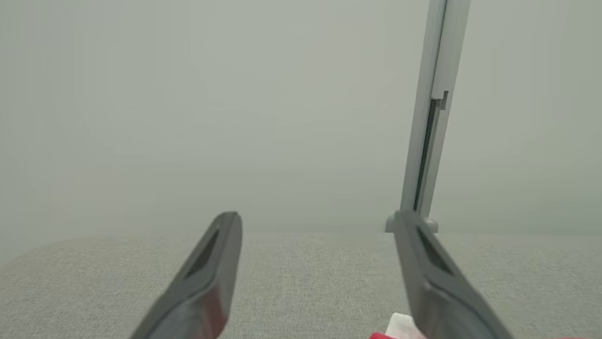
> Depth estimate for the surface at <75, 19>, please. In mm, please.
roughly 684 mm
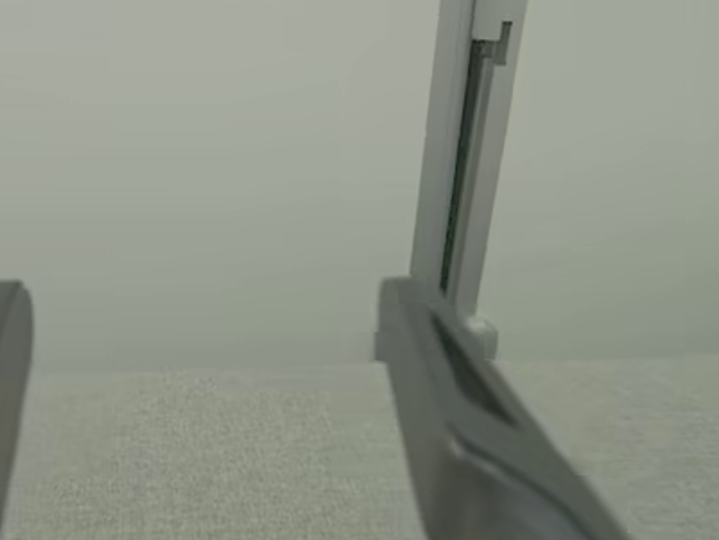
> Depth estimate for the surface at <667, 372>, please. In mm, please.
roughly 510 mm
